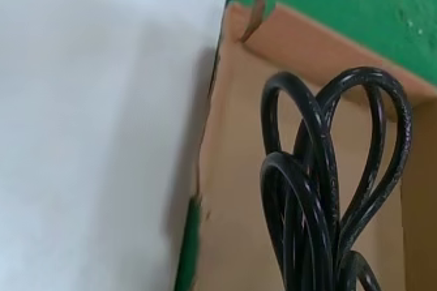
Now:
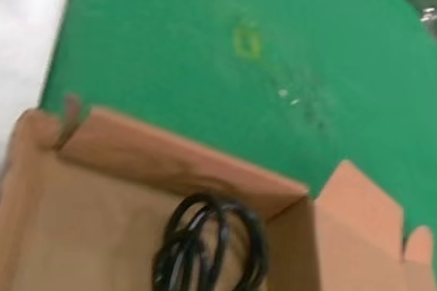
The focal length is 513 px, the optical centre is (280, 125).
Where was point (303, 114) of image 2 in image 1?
[428, 42]
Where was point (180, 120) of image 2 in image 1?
hidden
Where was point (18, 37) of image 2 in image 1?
out of view
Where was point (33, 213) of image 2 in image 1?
[229, 85]
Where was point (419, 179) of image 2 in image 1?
out of view
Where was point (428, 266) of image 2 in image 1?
out of view
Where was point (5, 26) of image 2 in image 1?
out of view
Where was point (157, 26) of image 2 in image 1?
out of view
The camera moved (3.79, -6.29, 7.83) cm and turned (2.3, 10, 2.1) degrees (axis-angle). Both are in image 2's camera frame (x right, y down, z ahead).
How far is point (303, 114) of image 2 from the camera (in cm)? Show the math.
In image 1: (428, 42)
Lens distortion: small
Without the rotation = (428, 42) rotated by (-2.3, -10, -2.1) degrees = (332, 62)
Shift in y = 62 − 114 = -52 px
Pixels from centre = 62 − 125 = -63 px
Depth = (focal length × move down − pixels from centre × move ahead) / shift = (513 × (-6.29) − (-63) × 7.83) / (-52) = (-3226.77 − (-493.29)) / (-52) = -2733.48 / (-52) = 52.6 cm
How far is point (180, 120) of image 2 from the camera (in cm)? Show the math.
In image 1: hidden, so can't triangulate
Estimated depth ≈ 41.7 cm
